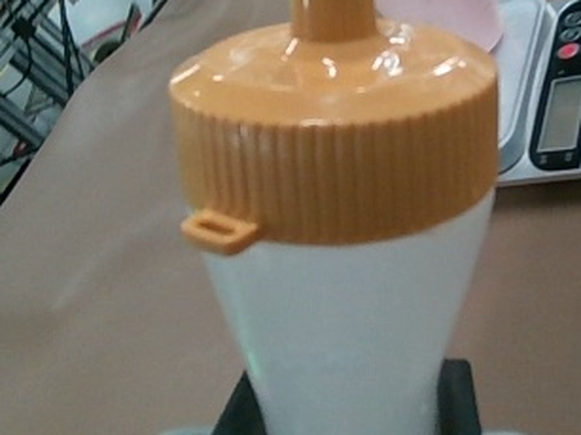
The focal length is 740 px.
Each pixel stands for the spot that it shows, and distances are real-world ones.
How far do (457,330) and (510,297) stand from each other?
32 millimetres

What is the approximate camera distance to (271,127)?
9.6cm

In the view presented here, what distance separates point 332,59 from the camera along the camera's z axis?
0.348 ft

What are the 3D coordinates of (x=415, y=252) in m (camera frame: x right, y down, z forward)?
(0.018, 0.005, 0.104)

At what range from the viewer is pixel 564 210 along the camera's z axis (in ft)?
1.227

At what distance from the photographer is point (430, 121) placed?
96mm

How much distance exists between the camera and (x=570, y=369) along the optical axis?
32.5 centimetres

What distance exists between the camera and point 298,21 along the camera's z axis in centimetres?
11.0

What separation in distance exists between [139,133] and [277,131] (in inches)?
26.56

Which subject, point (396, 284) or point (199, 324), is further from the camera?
point (199, 324)

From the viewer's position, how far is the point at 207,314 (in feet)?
1.688

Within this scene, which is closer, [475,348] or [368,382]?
[368,382]

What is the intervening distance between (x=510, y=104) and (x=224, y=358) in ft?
0.770

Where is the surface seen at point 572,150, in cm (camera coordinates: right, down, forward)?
(14.8, -3.4, 36.7)

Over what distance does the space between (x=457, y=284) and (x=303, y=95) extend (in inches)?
1.54

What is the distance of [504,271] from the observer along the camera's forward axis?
0.378 metres

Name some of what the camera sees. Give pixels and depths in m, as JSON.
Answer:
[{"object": "orange cap", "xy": [335, 142], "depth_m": 0.095}]

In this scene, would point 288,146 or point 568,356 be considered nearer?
point 288,146
